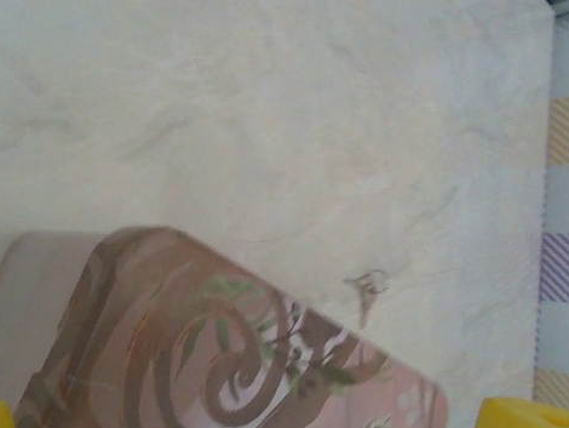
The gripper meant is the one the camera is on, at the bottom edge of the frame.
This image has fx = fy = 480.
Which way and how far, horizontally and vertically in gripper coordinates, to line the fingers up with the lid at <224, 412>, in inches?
0.2 inches left / 0.8 inches down
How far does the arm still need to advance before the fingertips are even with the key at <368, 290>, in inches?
approx. 8.0 inches
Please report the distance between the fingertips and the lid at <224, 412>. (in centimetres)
approx. 3.2 centimetres
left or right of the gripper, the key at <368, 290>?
right
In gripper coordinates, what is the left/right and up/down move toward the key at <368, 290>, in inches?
3.4 inches right / 3.7 inches down
